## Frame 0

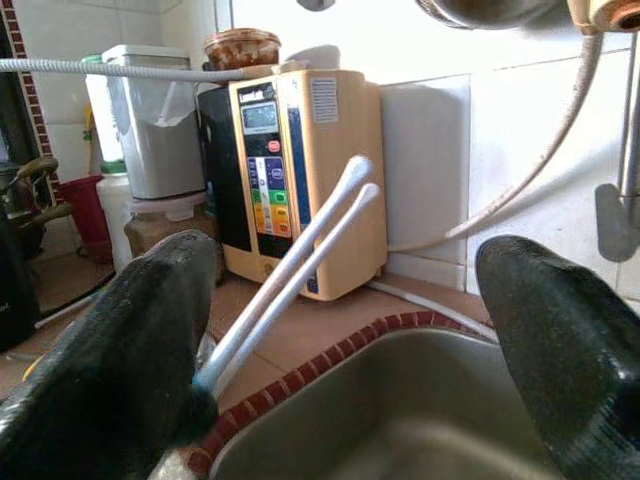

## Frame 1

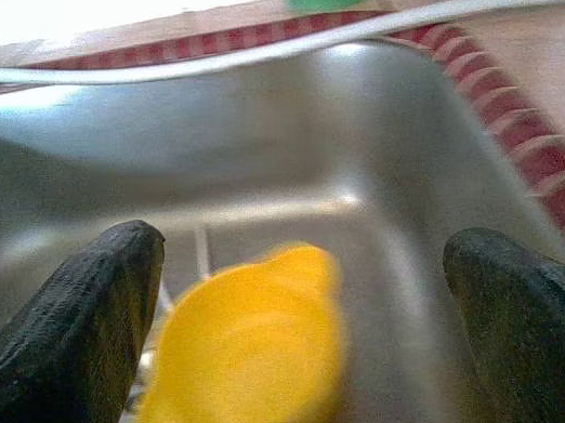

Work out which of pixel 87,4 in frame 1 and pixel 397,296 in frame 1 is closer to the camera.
pixel 397,296 in frame 1
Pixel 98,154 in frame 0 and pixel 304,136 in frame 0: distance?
about 636 millimetres
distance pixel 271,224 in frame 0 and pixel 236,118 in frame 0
about 146 millimetres
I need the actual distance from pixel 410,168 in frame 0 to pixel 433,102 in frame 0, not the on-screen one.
about 91 millimetres
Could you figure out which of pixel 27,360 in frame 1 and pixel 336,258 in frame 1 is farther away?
pixel 336,258 in frame 1
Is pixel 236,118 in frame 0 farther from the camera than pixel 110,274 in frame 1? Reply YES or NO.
YES
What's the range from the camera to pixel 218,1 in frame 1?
about 353 millimetres
